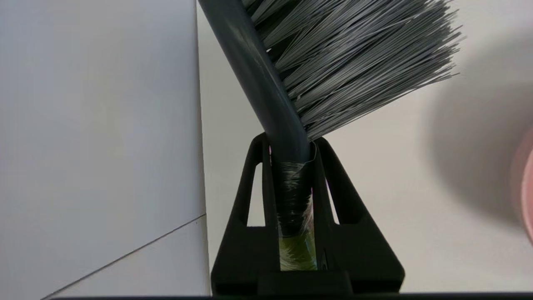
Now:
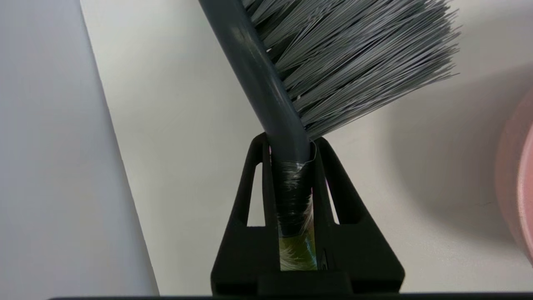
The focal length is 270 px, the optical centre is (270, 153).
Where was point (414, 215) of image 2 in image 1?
[436, 182]
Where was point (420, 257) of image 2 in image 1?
[431, 216]
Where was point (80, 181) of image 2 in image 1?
[171, 95]
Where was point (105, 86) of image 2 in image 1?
[200, 22]
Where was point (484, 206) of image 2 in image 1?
[496, 187]
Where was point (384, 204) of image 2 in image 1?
[414, 169]
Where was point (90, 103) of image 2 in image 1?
[186, 34]
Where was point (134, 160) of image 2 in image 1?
[211, 90]
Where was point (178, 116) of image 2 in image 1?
hidden
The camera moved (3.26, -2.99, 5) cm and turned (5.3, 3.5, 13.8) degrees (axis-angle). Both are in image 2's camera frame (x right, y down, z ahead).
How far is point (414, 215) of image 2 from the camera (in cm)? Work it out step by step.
In image 1: (436, 182)
Lens distortion: small
With the camera's turn undone = (436, 182) rotated by (-5.3, -3.5, -13.8) degrees = (420, 168)
Parallax in y = 168 − 215 = -47 px
Pixels from centre = 168 − 153 = 15 px
Depth = (focal length × move down − pixels from centre × move ahead) / parallax = (270 × (-2.99) − 15 × 5) / (-47) = (-807.3 − 75) / (-47) = -882.3 / (-47) = 18.8 cm
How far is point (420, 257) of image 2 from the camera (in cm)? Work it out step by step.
In image 1: (431, 216)
Lens distortion: small
With the camera's turn undone = (431, 216) rotated by (-5.3, -3.5, -13.8) degrees = (425, 202)
Parallax in y = 202 − 257 = -55 px
Pixels from centre = 202 − 153 = 49 px
Depth = (focal length × move down − pixels from centre × move ahead) / parallax = (270 × (-2.99) − 49 × 5) / (-55) = (-807.3 − 245) / (-55) = -1052.3 / (-55) = 19.1 cm
